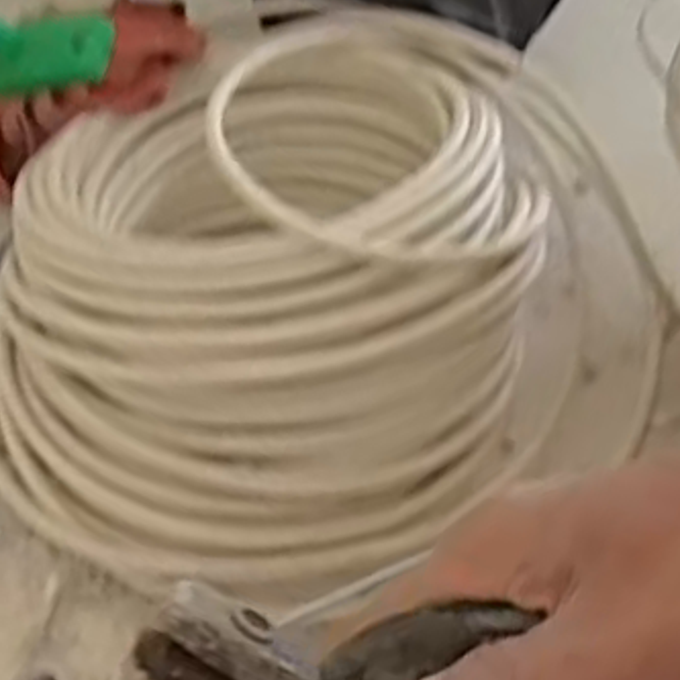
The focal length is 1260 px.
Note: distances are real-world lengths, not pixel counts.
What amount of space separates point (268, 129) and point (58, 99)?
0.123 meters

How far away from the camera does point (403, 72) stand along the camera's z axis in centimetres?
72.8

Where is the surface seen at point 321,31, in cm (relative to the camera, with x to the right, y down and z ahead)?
(-1.1, -17.8, 72.2)

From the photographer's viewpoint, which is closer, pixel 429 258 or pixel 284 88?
pixel 429 258

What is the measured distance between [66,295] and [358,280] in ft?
0.488

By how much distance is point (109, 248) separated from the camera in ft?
2.023

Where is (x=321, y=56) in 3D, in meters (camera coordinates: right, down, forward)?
(-0.011, -0.164, 0.721)

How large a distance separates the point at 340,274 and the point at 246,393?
0.236 feet

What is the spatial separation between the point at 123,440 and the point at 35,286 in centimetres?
9.1

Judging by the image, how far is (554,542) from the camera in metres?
0.292

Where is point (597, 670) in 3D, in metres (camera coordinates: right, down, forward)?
(0.057, 0.073, 0.281)

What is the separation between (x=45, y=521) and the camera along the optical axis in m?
0.627

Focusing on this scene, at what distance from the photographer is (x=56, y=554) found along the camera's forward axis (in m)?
0.623

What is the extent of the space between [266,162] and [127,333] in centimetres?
18.4

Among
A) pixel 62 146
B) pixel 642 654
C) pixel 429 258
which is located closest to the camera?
pixel 642 654

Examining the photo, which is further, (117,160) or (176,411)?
(117,160)

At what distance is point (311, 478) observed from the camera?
1.967ft

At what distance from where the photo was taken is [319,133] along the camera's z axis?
736mm

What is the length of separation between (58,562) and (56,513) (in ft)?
0.078

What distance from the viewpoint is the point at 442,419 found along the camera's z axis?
61.9cm

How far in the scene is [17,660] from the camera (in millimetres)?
597

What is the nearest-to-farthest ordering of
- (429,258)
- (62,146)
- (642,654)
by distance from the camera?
1. (642,654)
2. (429,258)
3. (62,146)

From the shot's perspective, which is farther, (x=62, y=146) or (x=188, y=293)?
(x=62, y=146)
